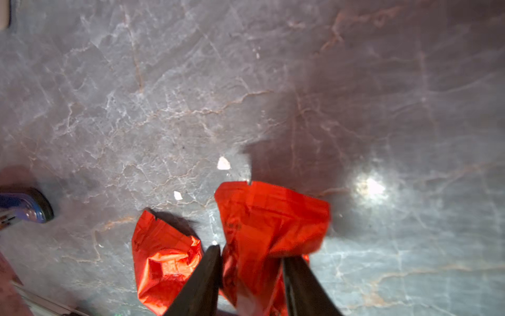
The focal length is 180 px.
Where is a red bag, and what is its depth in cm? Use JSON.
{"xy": [276, 222], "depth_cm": 7.3}
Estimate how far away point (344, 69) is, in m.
0.076
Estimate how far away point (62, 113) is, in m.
0.144
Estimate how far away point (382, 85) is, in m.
0.073
